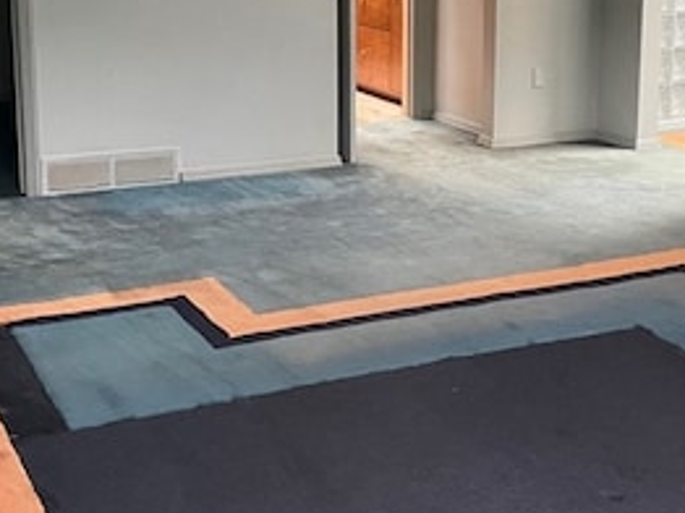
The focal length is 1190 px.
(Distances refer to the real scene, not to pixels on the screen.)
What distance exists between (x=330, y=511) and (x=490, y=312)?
1353 millimetres

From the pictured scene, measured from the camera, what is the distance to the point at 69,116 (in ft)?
17.6

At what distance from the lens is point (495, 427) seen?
10.2 ft

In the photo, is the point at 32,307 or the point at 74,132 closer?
the point at 32,307

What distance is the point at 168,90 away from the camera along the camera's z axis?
18.1ft

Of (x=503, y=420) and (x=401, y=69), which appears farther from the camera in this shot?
(x=401, y=69)

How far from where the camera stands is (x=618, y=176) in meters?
5.74

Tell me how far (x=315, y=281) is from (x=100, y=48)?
1.78 meters

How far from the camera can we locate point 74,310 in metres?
3.98

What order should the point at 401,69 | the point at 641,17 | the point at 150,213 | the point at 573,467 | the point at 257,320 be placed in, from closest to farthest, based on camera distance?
the point at 573,467 → the point at 257,320 → the point at 150,213 → the point at 641,17 → the point at 401,69

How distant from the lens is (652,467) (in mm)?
2920

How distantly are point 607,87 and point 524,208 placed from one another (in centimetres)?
164

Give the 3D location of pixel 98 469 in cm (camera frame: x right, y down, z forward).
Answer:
(-57, 49, 291)

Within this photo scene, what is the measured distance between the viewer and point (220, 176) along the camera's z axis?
5.71m

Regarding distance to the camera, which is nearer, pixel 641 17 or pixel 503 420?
pixel 503 420

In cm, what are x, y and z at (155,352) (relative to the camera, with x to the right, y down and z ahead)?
(-55, 28, 364)

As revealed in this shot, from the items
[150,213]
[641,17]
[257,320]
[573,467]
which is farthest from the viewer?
[641,17]

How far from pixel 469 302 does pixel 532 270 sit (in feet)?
1.41

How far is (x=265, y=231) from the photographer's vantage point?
15.9 feet

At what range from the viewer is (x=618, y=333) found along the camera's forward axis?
3.75 meters

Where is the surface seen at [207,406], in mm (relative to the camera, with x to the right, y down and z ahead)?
(-355, 392, 3253)

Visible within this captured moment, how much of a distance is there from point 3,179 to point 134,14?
1.02 metres

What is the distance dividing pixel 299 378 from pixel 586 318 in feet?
3.36
